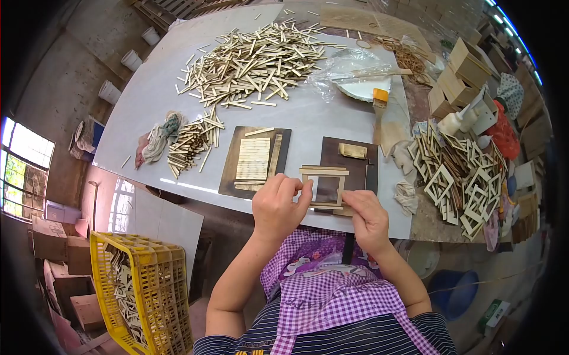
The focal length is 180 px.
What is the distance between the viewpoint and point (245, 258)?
304 millimetres

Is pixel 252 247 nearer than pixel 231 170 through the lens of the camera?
Yes

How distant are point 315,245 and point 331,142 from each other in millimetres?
295

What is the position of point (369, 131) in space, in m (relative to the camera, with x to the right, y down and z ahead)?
(0.237, -0.134, 0.429)

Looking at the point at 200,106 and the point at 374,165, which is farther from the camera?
the point at 200,106

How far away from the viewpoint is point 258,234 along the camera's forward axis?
29.7 centimetres

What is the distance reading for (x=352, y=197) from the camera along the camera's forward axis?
11.27 inches

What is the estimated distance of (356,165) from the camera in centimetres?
40.8

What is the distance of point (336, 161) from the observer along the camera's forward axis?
16.52 inches

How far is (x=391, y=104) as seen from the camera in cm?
44.2

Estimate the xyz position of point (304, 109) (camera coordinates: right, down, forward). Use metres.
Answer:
(0.069, -0.202, 0.477)

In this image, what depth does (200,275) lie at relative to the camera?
1041mm

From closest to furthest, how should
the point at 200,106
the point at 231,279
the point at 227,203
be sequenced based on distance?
the point at 231,279 → the point at 227,203 → the point at 200,106

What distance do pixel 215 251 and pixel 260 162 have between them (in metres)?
0.863

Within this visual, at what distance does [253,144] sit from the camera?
46.4 centimetres

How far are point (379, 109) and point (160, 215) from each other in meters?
0.952

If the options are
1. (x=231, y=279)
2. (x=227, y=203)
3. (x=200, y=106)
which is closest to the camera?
(x=231, y=279)

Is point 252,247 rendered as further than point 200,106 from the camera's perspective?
No

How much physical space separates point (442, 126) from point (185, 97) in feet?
2.915

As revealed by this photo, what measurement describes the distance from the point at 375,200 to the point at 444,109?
422mm

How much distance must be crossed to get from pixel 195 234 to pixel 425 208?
817mm

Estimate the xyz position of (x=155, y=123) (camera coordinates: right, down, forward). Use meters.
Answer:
(-0.485, -0.228, 0.562)

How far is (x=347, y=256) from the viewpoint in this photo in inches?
16.94
